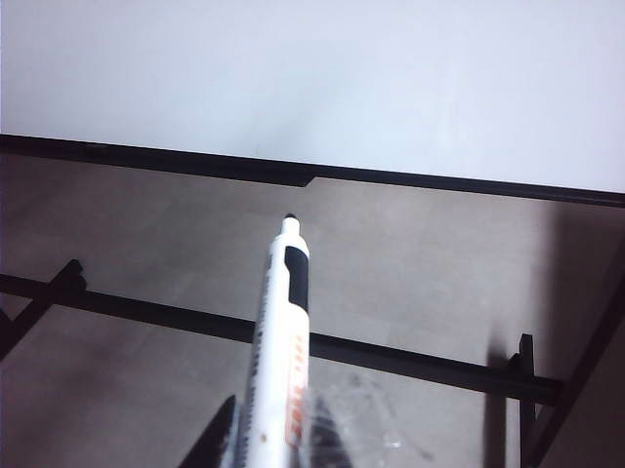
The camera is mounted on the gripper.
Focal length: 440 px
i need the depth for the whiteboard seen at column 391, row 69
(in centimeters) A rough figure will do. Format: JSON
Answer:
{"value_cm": 40}
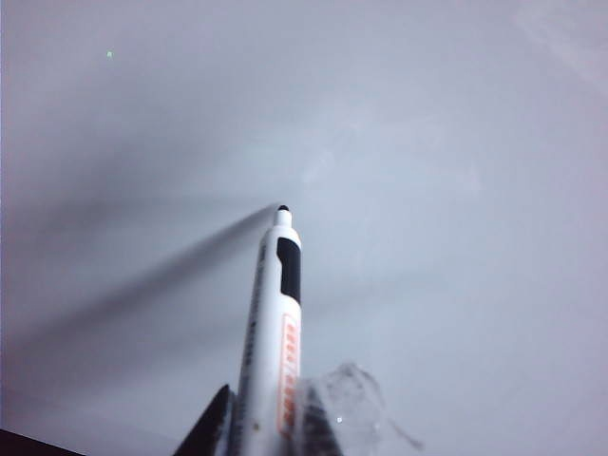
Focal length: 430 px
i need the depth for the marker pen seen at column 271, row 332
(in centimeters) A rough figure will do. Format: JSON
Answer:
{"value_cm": 11}
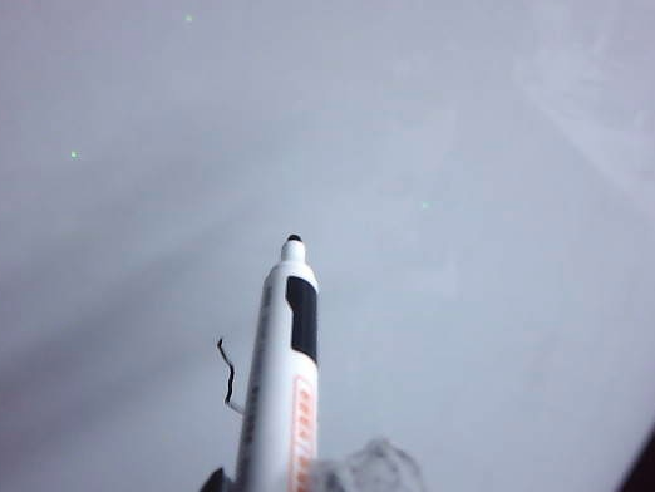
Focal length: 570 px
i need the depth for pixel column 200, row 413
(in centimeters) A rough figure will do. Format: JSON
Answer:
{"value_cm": 42}
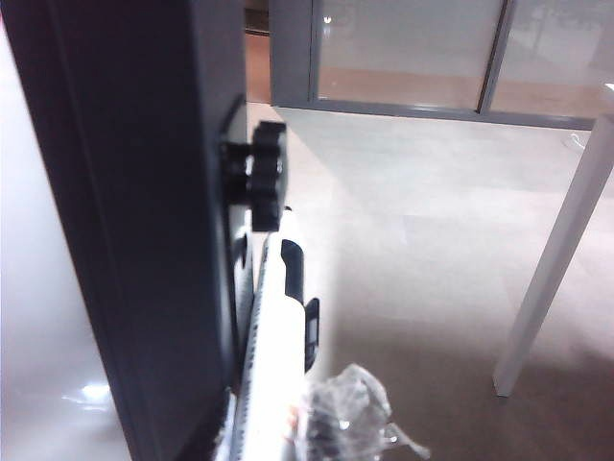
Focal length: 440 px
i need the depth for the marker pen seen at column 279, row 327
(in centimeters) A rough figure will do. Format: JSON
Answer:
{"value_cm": 12}
